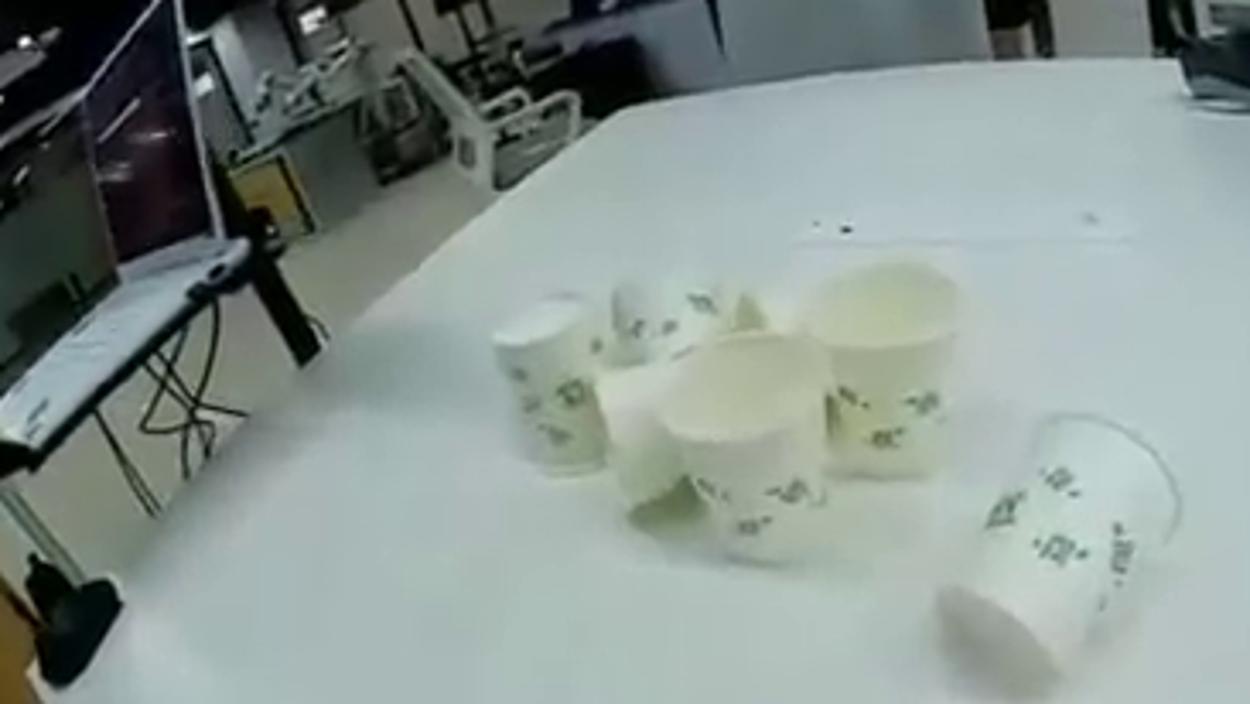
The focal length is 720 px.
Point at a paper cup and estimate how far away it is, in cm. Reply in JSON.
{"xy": [554, 346], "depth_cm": 37.4}
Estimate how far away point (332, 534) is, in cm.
42.5
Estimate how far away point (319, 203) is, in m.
4.358
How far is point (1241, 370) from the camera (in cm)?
29.8
